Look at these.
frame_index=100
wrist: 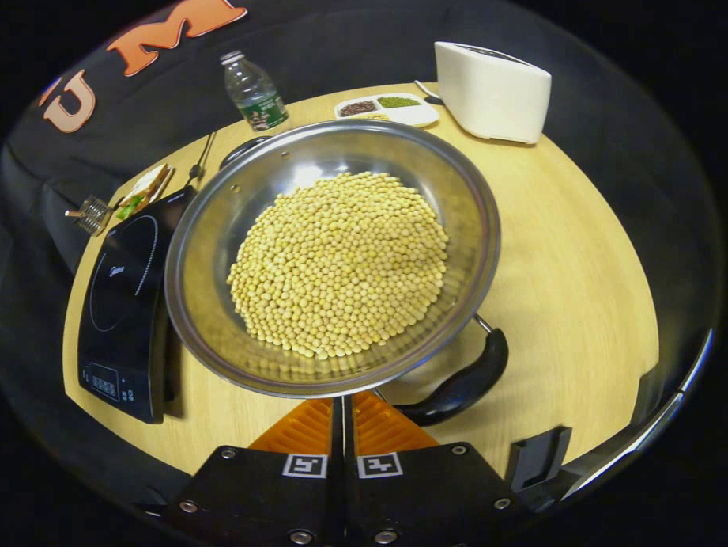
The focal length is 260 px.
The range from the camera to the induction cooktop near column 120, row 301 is 202 mm.
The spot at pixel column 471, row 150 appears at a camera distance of 280 mm.
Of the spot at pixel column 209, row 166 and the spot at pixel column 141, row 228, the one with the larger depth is the spot at pixel column 209, row 166.
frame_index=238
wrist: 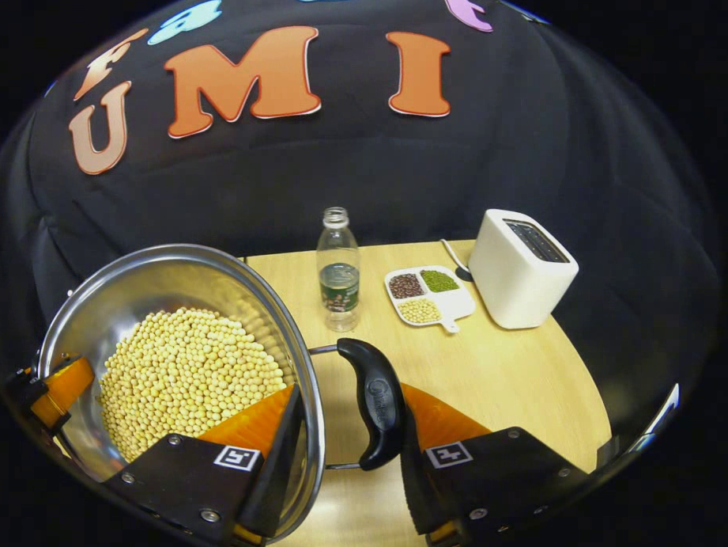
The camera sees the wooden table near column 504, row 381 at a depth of 318 mm.
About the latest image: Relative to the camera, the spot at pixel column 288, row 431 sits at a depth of 81 mm.
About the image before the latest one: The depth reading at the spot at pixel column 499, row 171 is 259 mm.
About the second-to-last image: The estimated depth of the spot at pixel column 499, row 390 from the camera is 163 mm.
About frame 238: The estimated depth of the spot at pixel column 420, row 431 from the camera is 80 mm.
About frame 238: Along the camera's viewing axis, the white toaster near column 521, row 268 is 340 mm out.
